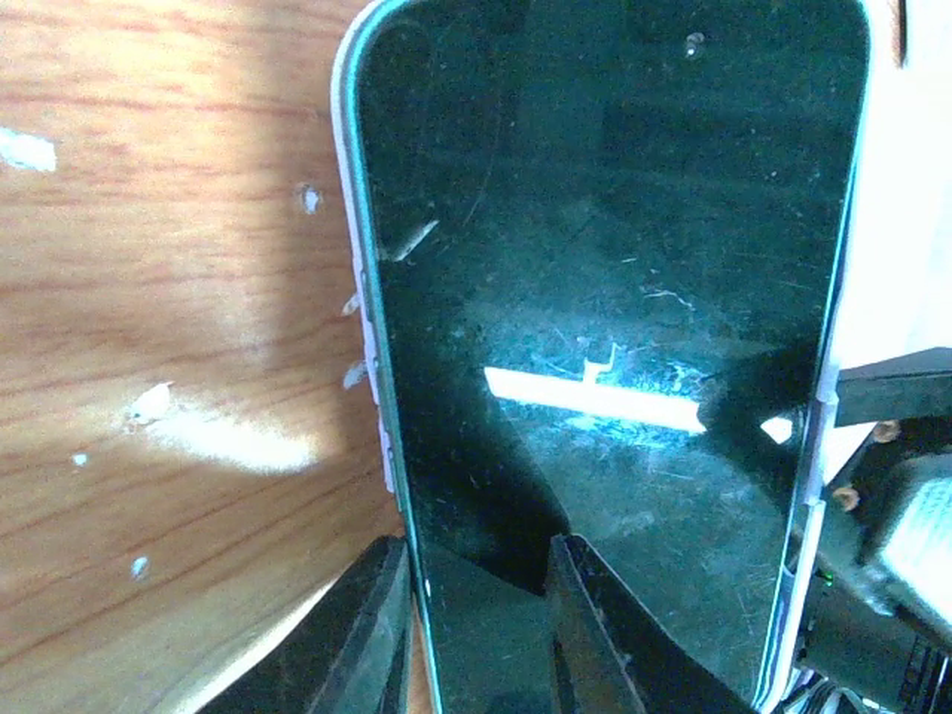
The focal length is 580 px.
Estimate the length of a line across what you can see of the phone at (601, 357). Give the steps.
Actual size ≈ 7.4 cm
Opposite edges: (366, 357), (827, 357)
Size in the image = 827 − 366 = 461 px
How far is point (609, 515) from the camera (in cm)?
9.9
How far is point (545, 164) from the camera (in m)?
0.082
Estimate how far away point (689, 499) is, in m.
0.100
